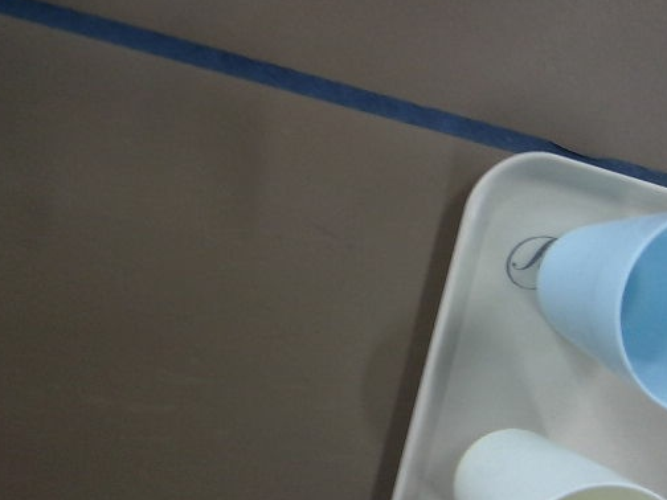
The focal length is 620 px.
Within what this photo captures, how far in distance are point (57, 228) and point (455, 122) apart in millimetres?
192

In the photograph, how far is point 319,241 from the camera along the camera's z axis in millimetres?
291

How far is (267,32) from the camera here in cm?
28.0

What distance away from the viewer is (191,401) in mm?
289

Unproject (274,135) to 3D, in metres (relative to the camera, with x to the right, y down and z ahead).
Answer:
(-0.027, -0.053, 0.284)

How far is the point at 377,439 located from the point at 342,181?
0.414 ft

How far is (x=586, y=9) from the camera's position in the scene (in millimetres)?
298

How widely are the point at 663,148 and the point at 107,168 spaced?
0.876 feet

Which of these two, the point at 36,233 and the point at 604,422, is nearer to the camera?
the point at 36,233

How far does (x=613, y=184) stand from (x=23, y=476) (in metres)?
0.31

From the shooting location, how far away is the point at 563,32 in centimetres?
29.8

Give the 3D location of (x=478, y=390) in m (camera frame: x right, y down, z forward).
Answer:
(0.070, 0.069, 0.304)

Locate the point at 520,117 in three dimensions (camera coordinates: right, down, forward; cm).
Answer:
(8.9, -6.4, 29.9)

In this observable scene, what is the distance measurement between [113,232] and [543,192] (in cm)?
20.3

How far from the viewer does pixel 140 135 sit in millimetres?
276

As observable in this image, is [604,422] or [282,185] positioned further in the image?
[604,422]

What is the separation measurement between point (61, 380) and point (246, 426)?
0.292 feet

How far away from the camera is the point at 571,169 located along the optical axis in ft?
0.96

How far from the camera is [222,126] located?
11.05 inches

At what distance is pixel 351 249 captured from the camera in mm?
293

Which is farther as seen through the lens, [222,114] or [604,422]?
[604,422]
